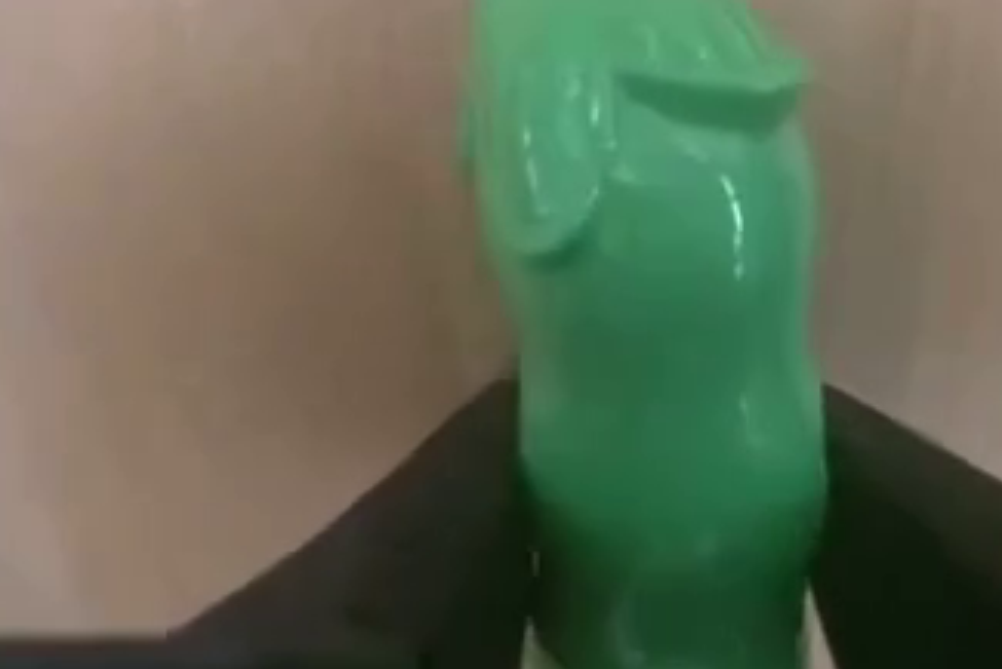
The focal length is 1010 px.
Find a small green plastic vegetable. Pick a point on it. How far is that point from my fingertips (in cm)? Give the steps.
Where the fingertips would meet: pixel (643, 436), depth ≈ 10.9 cm
Small green plastic vegetable: pixel (633, 134), depth ≈ 7.7 cm
Ahead = object depth − fingertip depth = 7.7 − 10.9 = -3.2 cm
Right of the fingertips ≈ -0.4 cm
Down from the fingertips ≈ -2.9 cm
Distance = √(ahead² + right² + down²) = √((-3.2)² + (-0.4)² + (-2.9)²) = 4.3 cm
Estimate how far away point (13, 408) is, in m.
0.09
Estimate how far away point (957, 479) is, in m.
0.08
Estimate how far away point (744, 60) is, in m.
0.08
